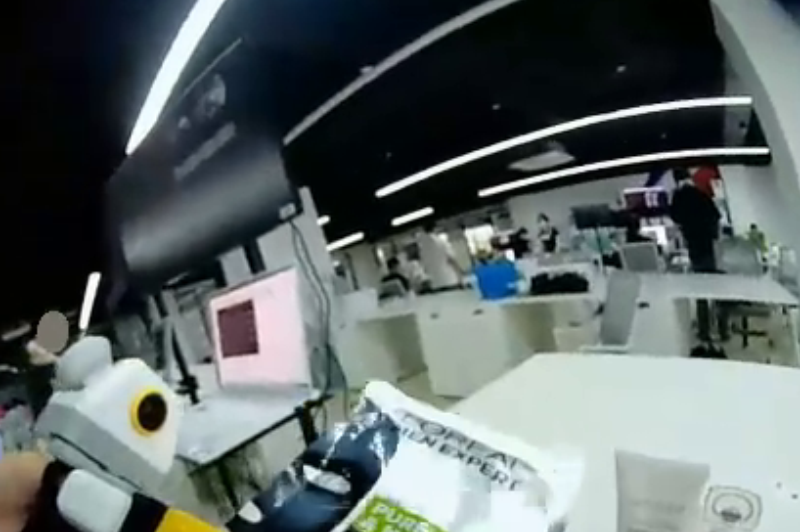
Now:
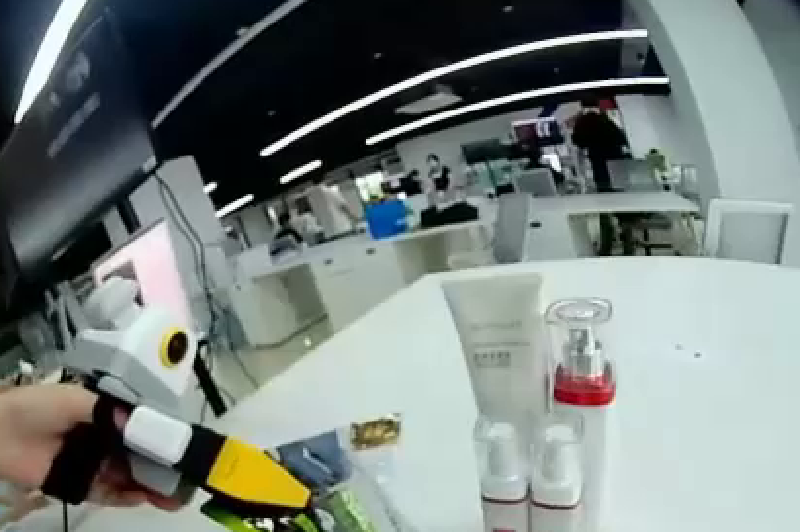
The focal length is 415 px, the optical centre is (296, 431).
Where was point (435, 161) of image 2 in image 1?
[544, 221]
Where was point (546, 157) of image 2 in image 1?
[653, 229]
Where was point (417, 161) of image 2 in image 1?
[527, 218]
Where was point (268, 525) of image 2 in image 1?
moved
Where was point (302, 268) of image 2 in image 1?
[407, 318]
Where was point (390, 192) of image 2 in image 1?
[498, 248]
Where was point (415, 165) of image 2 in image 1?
[524, 222]
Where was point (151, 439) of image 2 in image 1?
moved
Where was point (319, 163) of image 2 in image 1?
[431, 210]
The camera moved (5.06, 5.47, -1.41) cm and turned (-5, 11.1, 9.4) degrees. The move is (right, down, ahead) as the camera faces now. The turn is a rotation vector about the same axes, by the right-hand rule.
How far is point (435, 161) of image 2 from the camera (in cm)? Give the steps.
Match in image 1: (544, 221)
Lens distortion: too large to triangulate
Depth ~ 454.4 cm
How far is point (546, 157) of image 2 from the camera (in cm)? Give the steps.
Match in image 1: (653, 229)
Lens distortion: too large to triangulate
Depth ~ 331.3 cm
